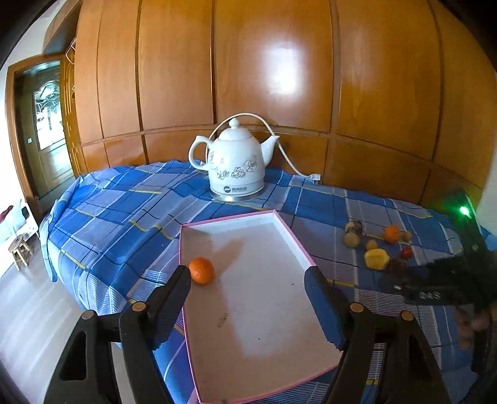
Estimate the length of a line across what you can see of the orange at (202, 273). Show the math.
Actual size ~ 4.0 cm
Opposite edges: (198, 257), (205, 284)
Apparent size = sqrt((205 - 198)**2 + (284 - 257)**2) = 28 px
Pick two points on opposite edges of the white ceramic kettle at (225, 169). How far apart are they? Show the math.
Actual size ~ 18.2 cm
Opposite edges: (215, 193), (244, 127)
Apparent size = sqrt((244 - 215)**2 + (193 - 127)**2) = 72 px
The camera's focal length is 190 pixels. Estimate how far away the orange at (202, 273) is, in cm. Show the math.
Distance from the camera = focal length * actual size / apparent size = 190 * 4.0 / 28 = 27.1 cm
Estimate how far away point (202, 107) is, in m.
0.580
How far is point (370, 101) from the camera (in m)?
0.394
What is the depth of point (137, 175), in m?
0.669
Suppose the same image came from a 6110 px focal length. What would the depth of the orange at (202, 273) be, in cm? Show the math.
Distance from the camera = focal length * actual size / apparent size = 6110 * 4.0 / 28 = 872.9 cm
